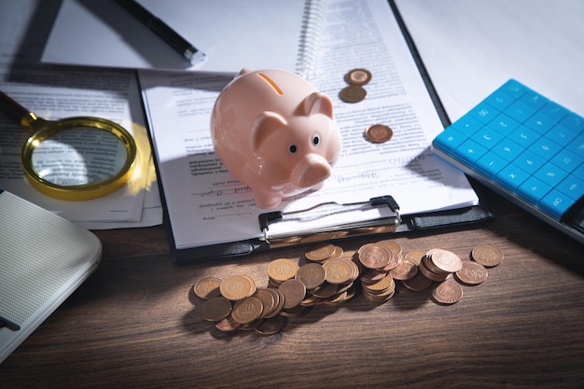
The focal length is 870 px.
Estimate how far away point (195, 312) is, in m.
0.56
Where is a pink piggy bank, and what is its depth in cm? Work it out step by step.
Location: (274, 134)
Opposite edges: (235, 76), (312, 187)
Apparent span = √((312 - 235)² + (187 - 76)²) = 135 px
True span ≈ 8.4 cm
Distance = focal length · true span / apparent span = 870 · 8.4 / 135 = 54.1 cm
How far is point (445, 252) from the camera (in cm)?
58.0
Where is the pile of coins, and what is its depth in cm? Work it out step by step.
Location: (339, 282)
Opposite edges: (201, 304), (501, 257)
Apparent span = √((501 - 201)² + (304 - 257)²) = 304 px
True span ≈ 19.7 cm
Distance = focal length · true span / apparent span = 870 · 19.7 / 304 = 56.4 cm
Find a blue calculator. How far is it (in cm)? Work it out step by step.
Location: (522, 154)
Opposite edges: (470, 111), (582, 202)
Apparent span = √((582 - 470)² + (202 - 111)²) = 144 px
True span ≈ 10.2 cm
Distance = focal length · true span / apparent span = 870 · 10.2 / 144 = 61.6 cm
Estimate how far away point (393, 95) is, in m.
0.67
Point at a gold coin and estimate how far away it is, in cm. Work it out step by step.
Location: (374, 256)
Opposite edges: (359, 254), (392, 257)
Apparent span = √((392 - 359)² + (257 - 254)²) = 33 px
True span ≈ 2.2 cm
Distance = focal length · true span / apparent span = 870 · 2.2 / 33 = 58.0 cm
